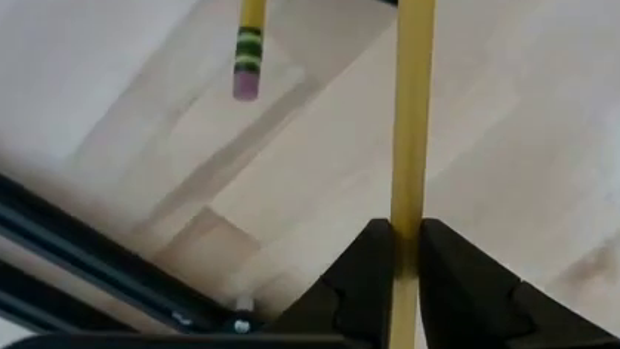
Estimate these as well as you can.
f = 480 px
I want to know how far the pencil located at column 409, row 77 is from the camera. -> 89 mm.
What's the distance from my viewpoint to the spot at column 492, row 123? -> 288 mm.
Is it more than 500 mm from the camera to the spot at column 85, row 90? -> No.
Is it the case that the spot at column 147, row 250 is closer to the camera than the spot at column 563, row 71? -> No.
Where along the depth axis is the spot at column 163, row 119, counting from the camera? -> 279 mm.
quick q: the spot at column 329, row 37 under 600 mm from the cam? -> Yes.
